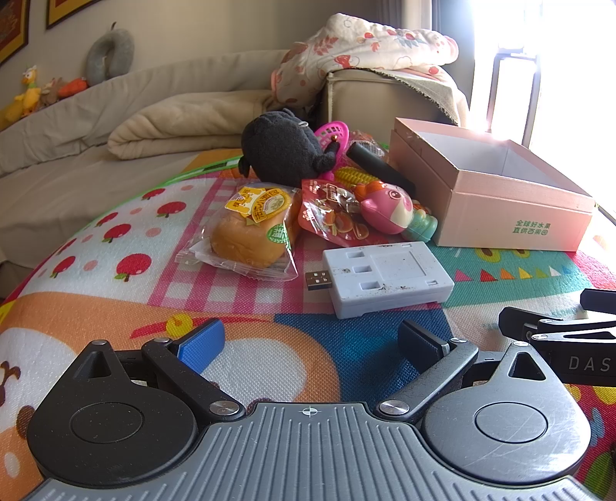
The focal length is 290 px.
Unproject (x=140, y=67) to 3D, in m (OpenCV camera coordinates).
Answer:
(-0.760, -0.845, 0.935)

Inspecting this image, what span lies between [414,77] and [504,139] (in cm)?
18.5

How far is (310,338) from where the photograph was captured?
15.4 cm

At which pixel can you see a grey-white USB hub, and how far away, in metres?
(385, 279), 0.167 metres

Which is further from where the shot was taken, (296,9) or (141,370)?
(296,9)

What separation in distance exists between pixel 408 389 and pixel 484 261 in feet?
0.620

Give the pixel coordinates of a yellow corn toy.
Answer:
[356,178]

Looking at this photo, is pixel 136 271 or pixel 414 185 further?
pixel 414 185

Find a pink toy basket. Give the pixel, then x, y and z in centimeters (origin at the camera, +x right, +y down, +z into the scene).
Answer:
(333, 133), at (2.9, -13.7, 30.8)

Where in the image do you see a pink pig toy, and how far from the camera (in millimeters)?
(389, 208), 198 millimeters

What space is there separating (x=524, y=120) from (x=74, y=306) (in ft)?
10.340

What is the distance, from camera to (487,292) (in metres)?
0.180

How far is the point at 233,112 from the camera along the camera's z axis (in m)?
0.575

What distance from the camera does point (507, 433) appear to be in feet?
0.139

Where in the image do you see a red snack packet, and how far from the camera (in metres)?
(331,216), 0.210 metres

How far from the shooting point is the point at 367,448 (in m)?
0.047

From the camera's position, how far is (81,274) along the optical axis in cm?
18.1

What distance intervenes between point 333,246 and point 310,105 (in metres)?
0.468

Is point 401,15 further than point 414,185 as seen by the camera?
Yes

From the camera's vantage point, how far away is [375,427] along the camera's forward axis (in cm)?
5.3

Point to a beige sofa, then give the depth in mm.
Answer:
(116, 116), 884 mm

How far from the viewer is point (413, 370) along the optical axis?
5.35 inches

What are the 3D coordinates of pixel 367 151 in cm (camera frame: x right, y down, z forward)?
(5.8, -9.9, 26.3)
